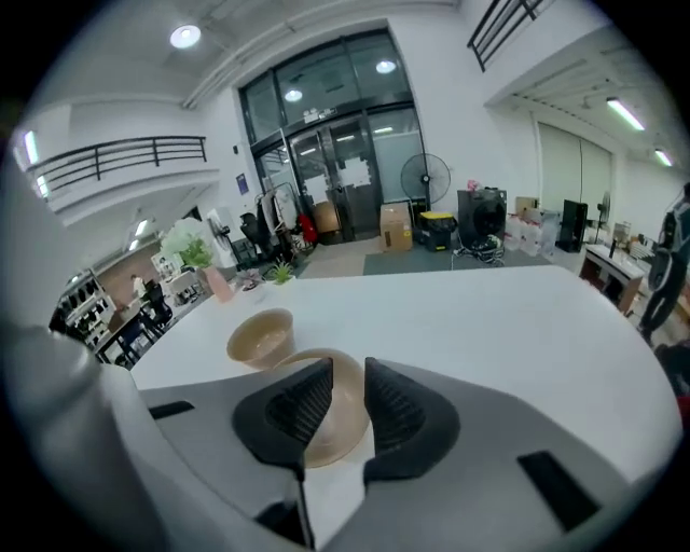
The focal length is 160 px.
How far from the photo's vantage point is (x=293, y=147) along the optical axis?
116.56 inches

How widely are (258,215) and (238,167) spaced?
1428 mm

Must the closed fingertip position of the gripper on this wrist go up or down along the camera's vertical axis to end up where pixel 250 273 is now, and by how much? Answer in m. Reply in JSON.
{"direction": "up", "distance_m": 0.076}

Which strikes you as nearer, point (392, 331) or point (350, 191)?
point (392, 331)

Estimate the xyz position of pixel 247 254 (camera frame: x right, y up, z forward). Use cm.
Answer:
(-295.6, 75.1, 426.9)

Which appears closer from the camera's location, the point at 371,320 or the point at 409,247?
the point at 371,320

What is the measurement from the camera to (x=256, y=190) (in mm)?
3359

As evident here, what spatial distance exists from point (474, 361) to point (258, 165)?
5.00m

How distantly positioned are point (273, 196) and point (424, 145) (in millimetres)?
3195

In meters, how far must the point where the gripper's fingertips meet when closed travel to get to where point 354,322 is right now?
0.20

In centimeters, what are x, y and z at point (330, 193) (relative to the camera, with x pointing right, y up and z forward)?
(-42.6, 194.7, 338.1)

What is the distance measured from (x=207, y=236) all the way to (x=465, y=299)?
5.78 metres

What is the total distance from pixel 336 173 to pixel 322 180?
359 mm

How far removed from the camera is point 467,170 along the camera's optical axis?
7.542ft

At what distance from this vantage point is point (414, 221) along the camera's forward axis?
10.370 feet

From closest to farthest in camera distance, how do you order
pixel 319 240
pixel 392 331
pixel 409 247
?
pixel 392 331, pixel 409 247, pixel 319 240

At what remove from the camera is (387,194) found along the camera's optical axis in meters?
3.16

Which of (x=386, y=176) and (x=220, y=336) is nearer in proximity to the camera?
(x=220, y=336)

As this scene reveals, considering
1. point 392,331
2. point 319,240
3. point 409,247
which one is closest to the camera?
point 392,331

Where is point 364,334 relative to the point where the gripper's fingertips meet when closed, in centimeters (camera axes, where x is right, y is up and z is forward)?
(3.4, -4.1, 17.0)

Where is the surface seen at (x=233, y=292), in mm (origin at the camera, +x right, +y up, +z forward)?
(-422, -43, 522)

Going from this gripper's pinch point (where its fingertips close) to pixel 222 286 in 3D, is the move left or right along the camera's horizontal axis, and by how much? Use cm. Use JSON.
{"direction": "left", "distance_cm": 43.1}

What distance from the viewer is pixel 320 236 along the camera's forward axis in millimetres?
3971

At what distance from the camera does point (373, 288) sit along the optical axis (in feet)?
1.23

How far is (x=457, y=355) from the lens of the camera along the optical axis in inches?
8.03

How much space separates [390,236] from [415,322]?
260.6 centimetres

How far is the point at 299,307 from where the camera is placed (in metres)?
0.38
